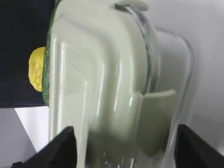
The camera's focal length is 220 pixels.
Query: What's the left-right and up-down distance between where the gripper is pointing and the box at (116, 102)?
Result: Left: 0.003 m; up: 0.031 m
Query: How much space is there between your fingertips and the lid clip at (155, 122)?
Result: 0.030 m
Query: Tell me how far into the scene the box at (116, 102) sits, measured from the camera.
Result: 0.095 m
